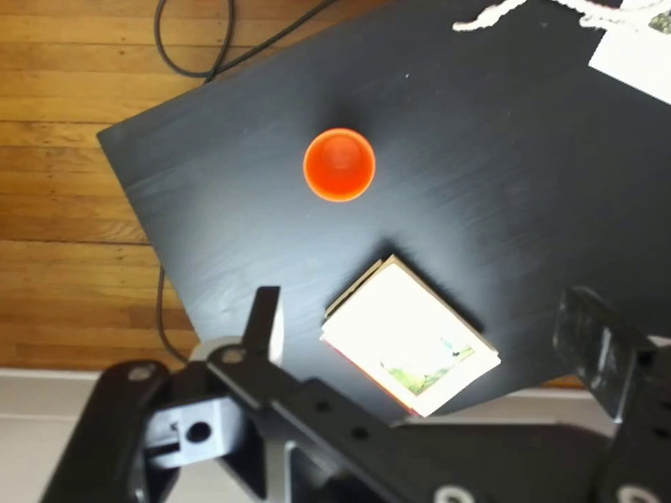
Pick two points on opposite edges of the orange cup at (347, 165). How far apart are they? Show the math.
True span ≈ 8.2 cm
Edge pixels: (303, 165), (374, 165)
Span in the image = 374 − 303 = 71 px
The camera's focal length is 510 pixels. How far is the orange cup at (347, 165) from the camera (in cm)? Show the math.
Distance from the camera = focal length × true span / span in the image = 510 × 8.2 / 71 = 58.9 cm
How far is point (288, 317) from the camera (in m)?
0.72
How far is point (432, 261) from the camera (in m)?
0.69
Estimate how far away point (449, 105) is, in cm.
63.0
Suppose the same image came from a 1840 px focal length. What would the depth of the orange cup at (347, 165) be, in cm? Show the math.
Distance from the camera = focal length × true span / span in the image = 1840 × 8.2 / 71 = 212.5 cm
